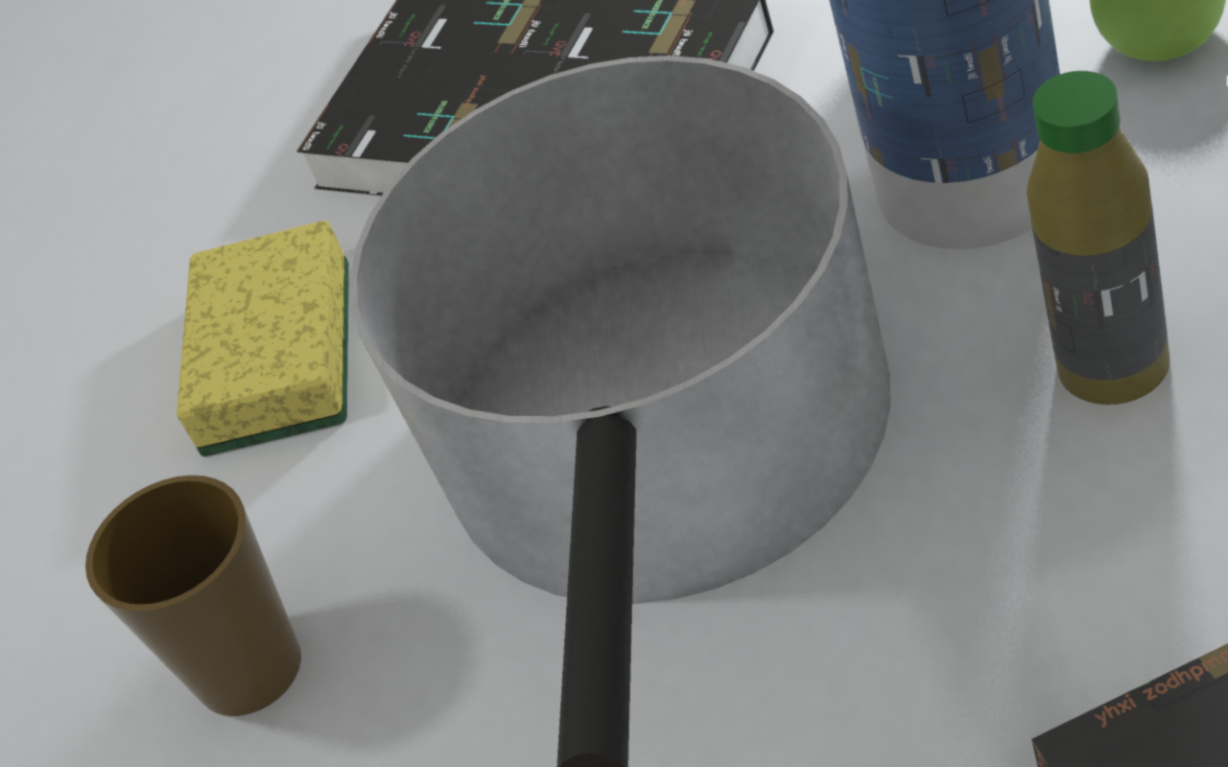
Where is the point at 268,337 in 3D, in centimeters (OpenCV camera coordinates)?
(-15.5, -2.0, 100.4)

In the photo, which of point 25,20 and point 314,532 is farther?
point 25,20

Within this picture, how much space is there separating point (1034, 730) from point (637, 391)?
0.24 m

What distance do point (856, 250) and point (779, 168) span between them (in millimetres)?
93

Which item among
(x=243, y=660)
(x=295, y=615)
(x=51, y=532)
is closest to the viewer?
(x=243, y=660)

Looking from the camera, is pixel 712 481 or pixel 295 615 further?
pixel 295 615

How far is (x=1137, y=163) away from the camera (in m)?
0.82

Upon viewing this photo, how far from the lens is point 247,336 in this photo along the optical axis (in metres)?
1.01

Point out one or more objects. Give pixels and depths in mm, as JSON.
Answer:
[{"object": "bottle", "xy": [1096, 244], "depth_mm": 827}, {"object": "pot", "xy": [619, 300], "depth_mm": 999}]

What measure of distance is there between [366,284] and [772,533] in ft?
0.62

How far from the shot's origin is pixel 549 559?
34.61 inches

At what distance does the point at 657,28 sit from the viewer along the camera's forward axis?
1088mm

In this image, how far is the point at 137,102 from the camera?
120.5 centimetres

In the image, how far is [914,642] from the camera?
0.84 meters

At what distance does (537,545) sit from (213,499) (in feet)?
0.42

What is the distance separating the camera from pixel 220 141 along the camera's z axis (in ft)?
3.81

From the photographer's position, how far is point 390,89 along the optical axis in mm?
1110

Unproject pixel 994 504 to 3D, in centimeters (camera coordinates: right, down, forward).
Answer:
(14.9, 4.7, 87.4)
